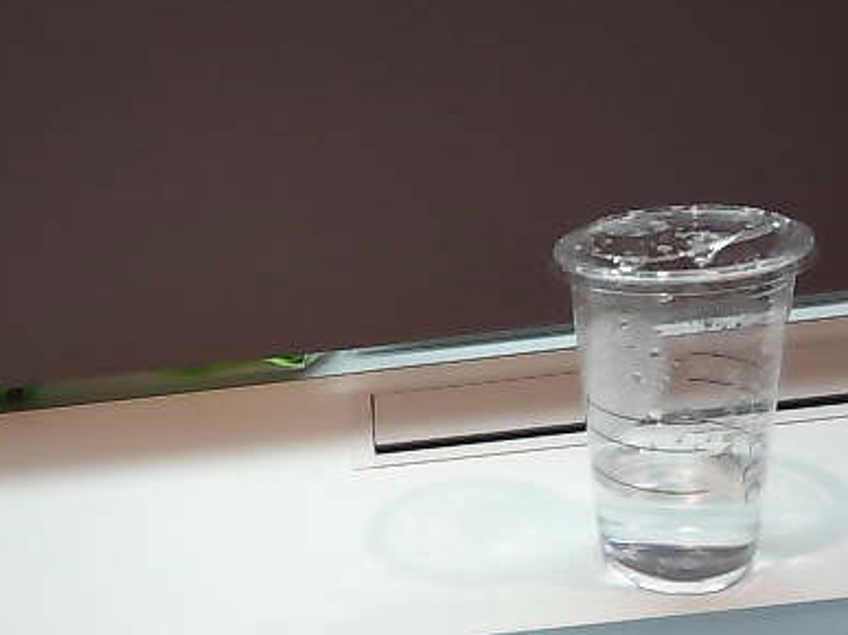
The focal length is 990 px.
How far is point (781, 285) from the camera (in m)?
0.36
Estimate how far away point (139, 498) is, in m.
0.57
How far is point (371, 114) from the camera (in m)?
0.62
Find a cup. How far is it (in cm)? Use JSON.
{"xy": [682, 290], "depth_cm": 35.6}
